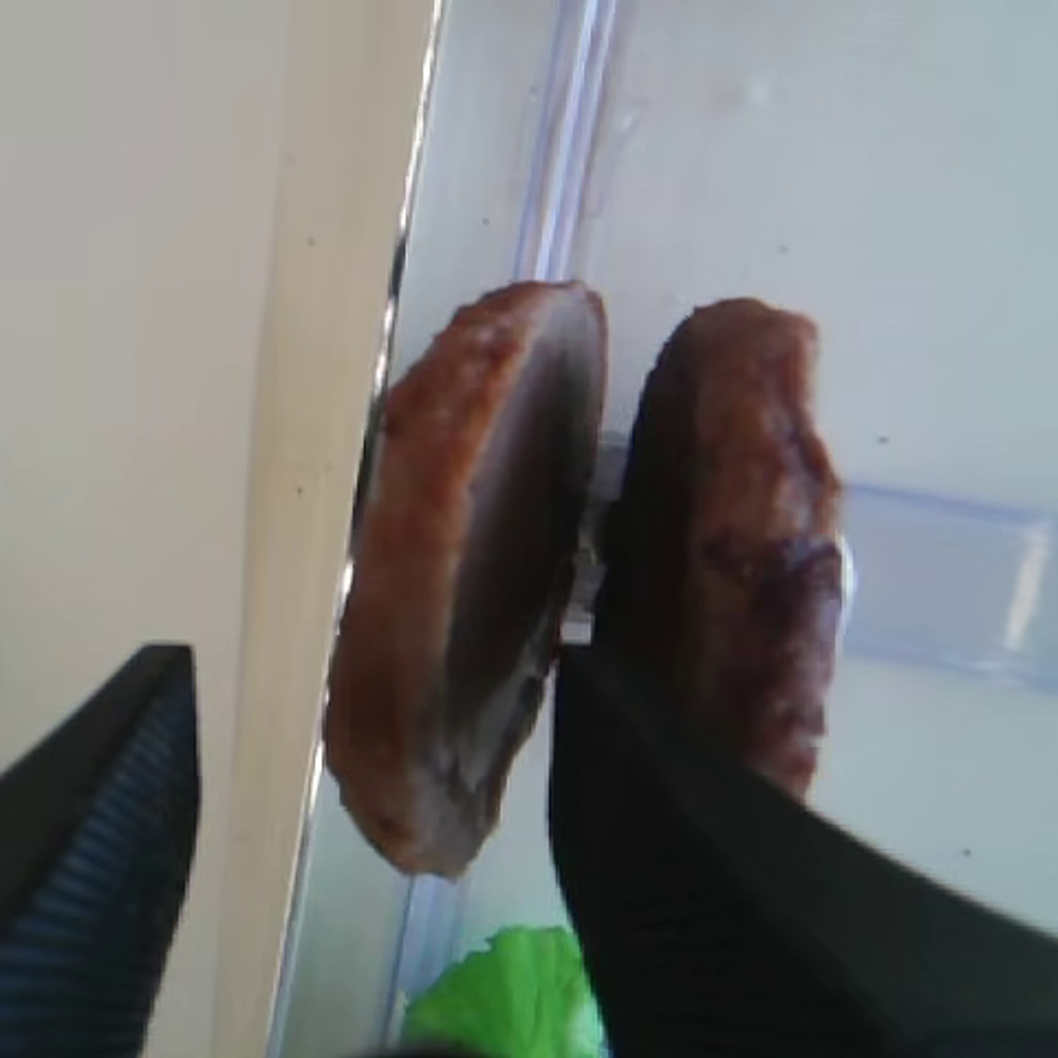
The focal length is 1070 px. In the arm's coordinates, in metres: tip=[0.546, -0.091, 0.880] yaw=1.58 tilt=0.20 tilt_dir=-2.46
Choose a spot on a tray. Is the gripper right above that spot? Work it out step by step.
Tray: at (955, 578)
Where the gripper would land: (375, 707)
Gap right in the picture ≈ 0.099 m
Gap up in the picture ≈ -0.007 m (as if seen from straight overhead; perspective puts the point's pixel above the landing spot)
Picture right, in the arm's axes = (cos(yaw), sin(yaw)) = (cos(1.58), sin(1.58)) = (-0.009, 1.000)
Picture up, in the arm's axes = (-sin(yaw), cos(yaw)) = (-1.000, -0.009)
Move = gap right · picture right + gap up · picture up = 0.099 · (-0.009, 1.000) + (-0.007) · (-1.000, -0.009) = (0.006, 0.099) m
Goal = tip + move = (0.546, -0.091) + (0.006, 0.099) = (0.552, 0.008) m
Distance to move = √(0.006² + 0.099²) = 0.099 m
Lined up (within 0.02 m)? 0.099 ≥ 0.02, so no
